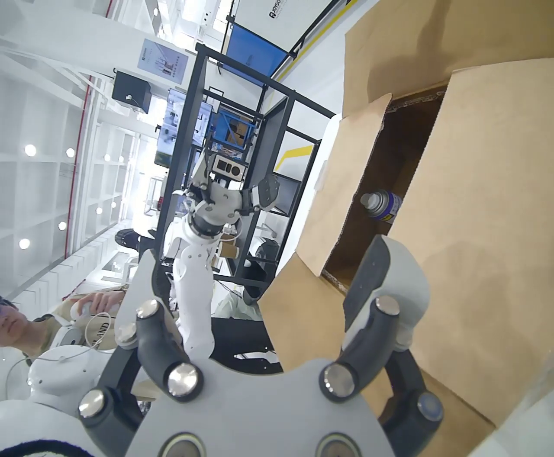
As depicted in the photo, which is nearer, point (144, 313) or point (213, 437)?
point (213, 437)

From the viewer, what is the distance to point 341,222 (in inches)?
10.50

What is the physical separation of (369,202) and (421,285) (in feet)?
0.799

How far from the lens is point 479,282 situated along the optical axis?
0.422 feet

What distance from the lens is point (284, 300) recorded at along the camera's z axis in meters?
0.331

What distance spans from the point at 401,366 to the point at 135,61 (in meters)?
3.908

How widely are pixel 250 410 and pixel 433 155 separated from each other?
225mm

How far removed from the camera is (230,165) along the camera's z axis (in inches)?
15.65

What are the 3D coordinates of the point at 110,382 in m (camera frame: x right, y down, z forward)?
(-0.051, 0.050, 0.064)

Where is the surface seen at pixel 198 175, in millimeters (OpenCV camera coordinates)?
(-99, -69, 287)

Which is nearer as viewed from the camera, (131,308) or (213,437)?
(213,437)

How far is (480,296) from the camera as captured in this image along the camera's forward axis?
0.126 m

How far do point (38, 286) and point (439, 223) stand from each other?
529.1cm

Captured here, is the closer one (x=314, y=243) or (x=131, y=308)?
(x=131, y=308)

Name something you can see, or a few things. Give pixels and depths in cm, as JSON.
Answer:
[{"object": "spray can", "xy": [383, 204], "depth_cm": 28.8}]

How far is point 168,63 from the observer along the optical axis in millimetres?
2711

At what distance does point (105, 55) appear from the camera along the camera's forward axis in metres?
2.545

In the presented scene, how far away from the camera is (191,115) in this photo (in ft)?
2.348
